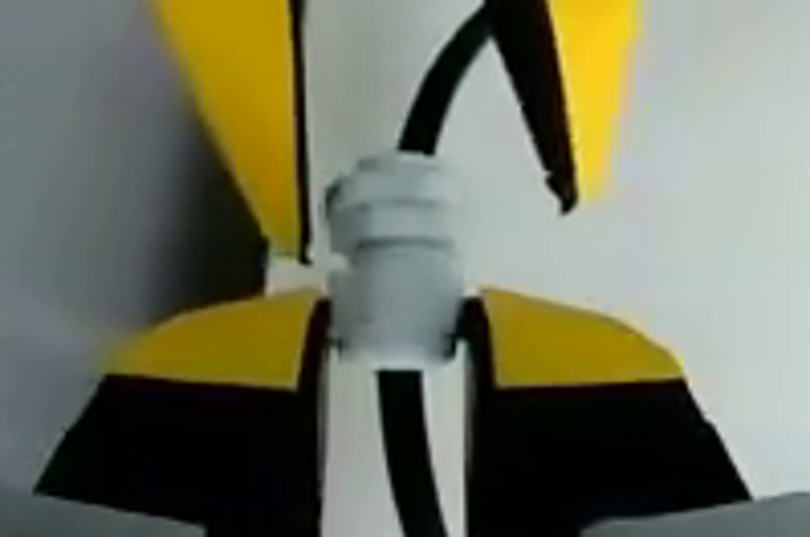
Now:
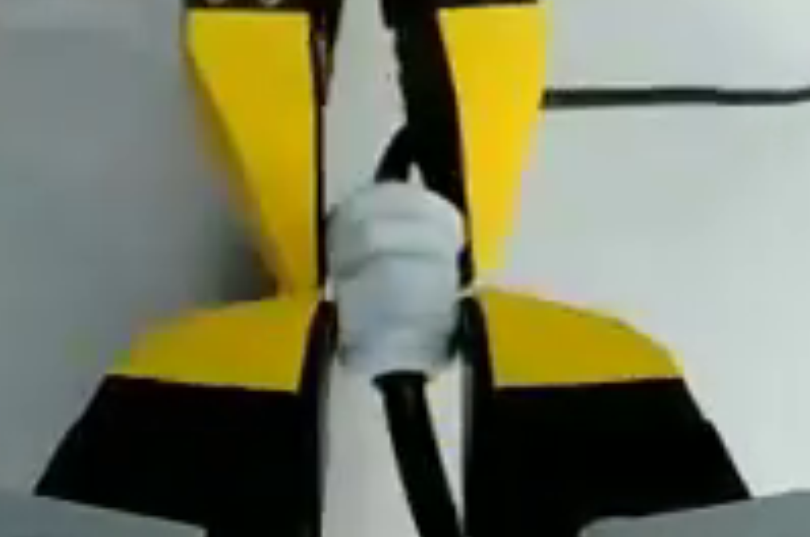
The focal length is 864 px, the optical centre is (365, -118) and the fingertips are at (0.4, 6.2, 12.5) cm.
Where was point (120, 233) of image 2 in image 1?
[106, 27]
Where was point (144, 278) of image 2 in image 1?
[135, 78]
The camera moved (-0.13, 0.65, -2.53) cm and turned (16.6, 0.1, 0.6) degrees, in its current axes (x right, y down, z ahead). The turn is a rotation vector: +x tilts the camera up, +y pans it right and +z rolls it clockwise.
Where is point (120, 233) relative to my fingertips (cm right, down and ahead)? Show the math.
In image 1: (106, 27)
Lens distortion: too large to triangulate
Depth ≈ 29.5 cm
Right of the camera ≈ -9.2 cm
Down from the camera ≈ 13.2 cm
From the fingertips = (right, down, depth) - fingertips = (-9.2, 13.2, 29.5) - (0.4, 6.2, 12.5) = (-9.6, 7.0, 17.0) cm
Between the fingers? no
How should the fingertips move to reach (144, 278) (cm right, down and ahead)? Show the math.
In image 1: (135, 78)
Lens distortion: too large to triangulate
Depth ≈ 29.2 cm
Right of the camera ≈ -8.3 cm
Down from the camera ≈ 14.9 cm
From the fingertips = (right, down, depth) - fingertips = (-8.3, 14.9, 29.2) - (0.4, 6.2, 12.5) = (-8.7, 8.7, 16.7) cm
Between the fingers? no
